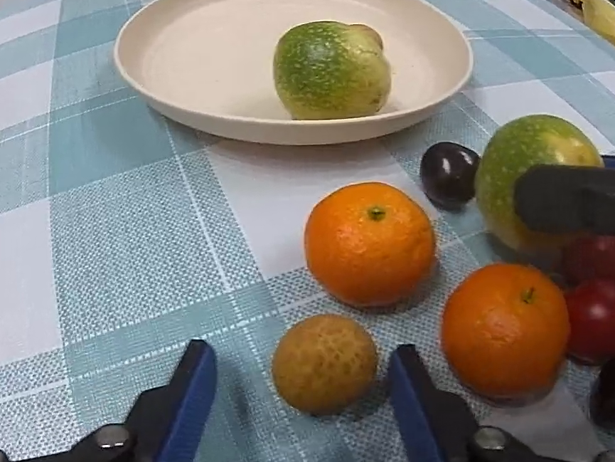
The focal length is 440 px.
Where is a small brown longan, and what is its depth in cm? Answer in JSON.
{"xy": [324, 362], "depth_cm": 12.6}
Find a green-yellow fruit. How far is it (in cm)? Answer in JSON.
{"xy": [328, 71], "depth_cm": 19.8}
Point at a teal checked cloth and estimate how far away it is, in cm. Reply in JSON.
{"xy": [28, 191], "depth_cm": 20.8}
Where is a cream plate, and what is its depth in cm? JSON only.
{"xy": [170, 28], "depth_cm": 29.9}
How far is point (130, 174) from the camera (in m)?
0.218
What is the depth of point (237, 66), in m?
0.279
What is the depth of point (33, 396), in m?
0.140
